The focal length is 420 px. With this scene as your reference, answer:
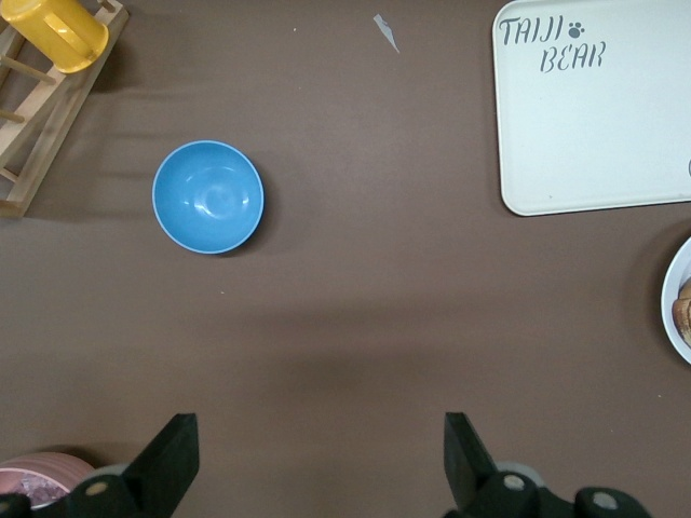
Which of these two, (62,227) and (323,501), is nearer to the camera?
(62,227)

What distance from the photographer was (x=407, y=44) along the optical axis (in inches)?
20.69

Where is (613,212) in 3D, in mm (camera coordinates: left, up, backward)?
(-347, 68, -544)

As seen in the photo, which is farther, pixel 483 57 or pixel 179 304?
pixel 179 304

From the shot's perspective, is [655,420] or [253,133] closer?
[253,133]

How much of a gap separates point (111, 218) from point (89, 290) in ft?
0.34

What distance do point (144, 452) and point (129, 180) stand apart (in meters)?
0.51

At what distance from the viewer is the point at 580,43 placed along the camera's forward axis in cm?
52.1

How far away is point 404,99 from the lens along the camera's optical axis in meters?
0.53

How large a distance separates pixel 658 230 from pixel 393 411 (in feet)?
1.40

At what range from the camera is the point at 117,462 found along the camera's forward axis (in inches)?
23.22

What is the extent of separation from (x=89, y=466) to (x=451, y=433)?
24.63 inches

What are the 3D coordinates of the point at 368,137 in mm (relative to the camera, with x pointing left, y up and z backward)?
(-25, 163, -538)

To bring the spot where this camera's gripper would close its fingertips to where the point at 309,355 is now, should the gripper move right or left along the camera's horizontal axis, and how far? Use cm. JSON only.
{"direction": "left", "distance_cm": 4.4}

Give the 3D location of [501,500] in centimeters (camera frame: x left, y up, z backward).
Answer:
(-3.6, -5.5, -9.7)

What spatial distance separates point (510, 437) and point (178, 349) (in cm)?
47.4

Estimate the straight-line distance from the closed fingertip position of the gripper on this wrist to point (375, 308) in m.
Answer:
0.40

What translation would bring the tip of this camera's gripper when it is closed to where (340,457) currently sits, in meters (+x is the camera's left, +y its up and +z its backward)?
(0.001, -0.209, -0.419)

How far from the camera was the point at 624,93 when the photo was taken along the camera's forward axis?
1.727 ft

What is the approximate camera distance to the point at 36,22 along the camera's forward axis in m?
0.42

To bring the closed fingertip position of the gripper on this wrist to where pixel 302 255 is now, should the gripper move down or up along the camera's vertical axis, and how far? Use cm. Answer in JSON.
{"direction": "up", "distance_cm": 7.4}

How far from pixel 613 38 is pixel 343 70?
341 millimetres

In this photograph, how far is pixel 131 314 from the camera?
1.859ft

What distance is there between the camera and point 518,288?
556 millimetres

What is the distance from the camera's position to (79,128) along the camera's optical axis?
54.1 centimetres
